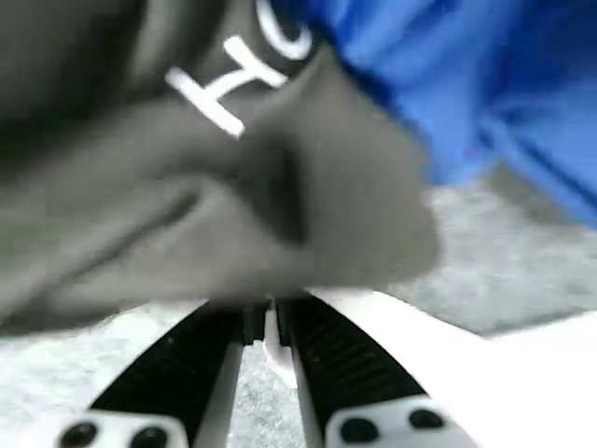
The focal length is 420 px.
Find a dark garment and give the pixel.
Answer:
(187, 188)

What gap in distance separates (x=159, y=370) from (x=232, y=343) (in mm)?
20

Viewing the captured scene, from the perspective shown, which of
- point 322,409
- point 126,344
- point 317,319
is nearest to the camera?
point 322,409

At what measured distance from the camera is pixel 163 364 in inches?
3.61

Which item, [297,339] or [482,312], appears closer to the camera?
[297,339]

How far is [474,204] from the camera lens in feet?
0.411

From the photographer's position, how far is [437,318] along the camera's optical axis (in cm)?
14.2

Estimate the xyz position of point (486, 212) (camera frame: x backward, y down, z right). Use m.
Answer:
(-0.127, -0.002, 0.060)

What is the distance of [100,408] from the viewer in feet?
0.254

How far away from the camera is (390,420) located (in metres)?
0.075

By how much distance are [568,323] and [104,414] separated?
14.4 cm

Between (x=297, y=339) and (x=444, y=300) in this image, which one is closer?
(x=297, y=339)

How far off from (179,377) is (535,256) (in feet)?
0.372

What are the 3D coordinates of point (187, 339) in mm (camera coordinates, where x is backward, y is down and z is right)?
(-102, 29, -24)

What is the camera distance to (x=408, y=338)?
0.138 metres

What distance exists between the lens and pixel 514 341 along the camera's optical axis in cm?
14.4

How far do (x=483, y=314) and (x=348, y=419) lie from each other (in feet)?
0.299

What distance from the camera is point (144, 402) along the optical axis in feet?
0.261
